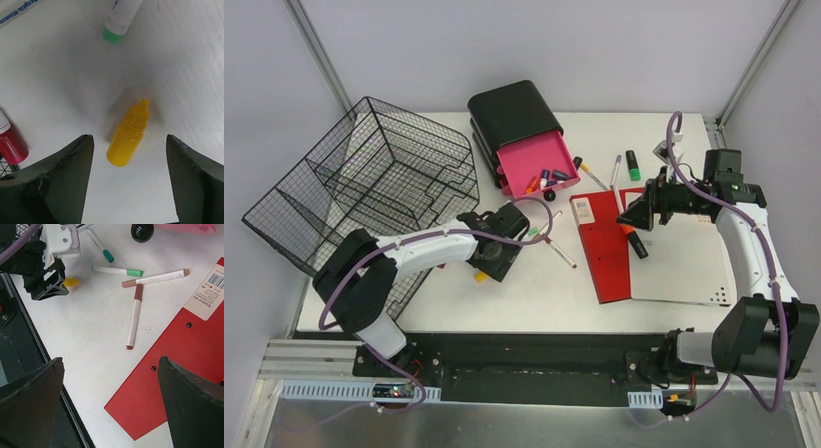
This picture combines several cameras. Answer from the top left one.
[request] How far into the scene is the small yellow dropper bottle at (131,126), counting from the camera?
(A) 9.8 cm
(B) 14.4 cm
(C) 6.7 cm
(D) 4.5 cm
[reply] B
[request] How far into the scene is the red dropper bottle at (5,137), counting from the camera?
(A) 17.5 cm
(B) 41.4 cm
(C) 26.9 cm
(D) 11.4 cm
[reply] A
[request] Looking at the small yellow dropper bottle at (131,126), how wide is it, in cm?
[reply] 2.0 cm
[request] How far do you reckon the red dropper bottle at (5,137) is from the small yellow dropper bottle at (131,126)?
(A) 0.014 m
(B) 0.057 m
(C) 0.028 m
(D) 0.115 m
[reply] D
